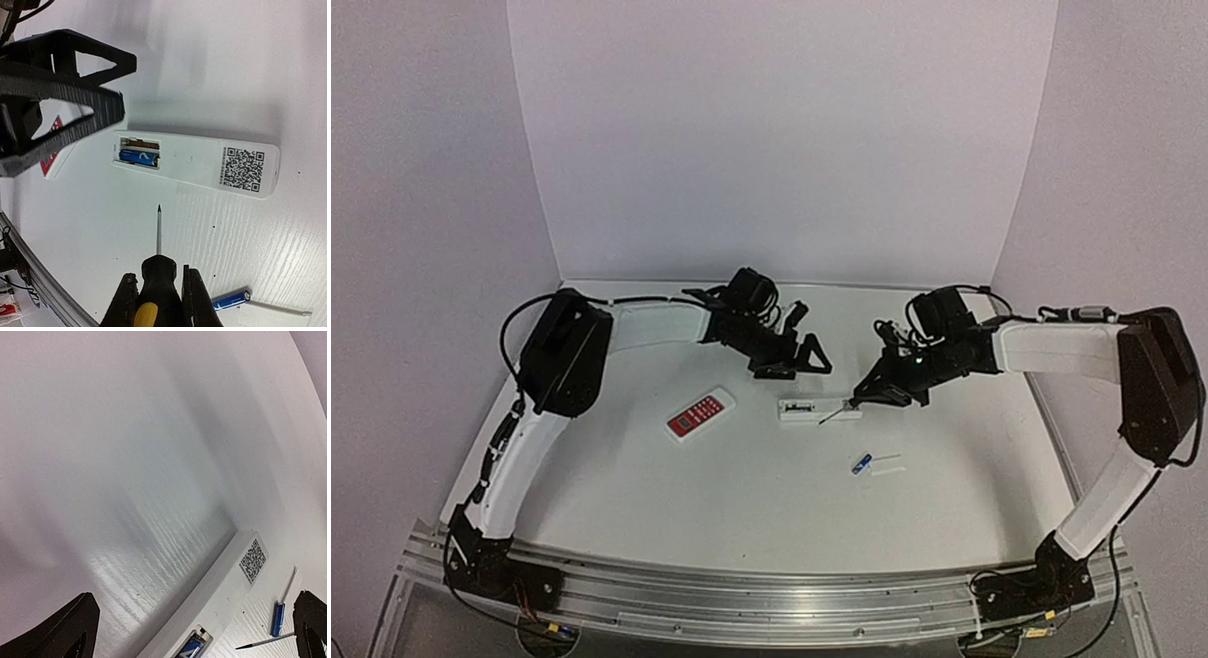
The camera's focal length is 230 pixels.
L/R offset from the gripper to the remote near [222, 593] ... right by 1.9 cm
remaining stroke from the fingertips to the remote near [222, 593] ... 4.4 cm
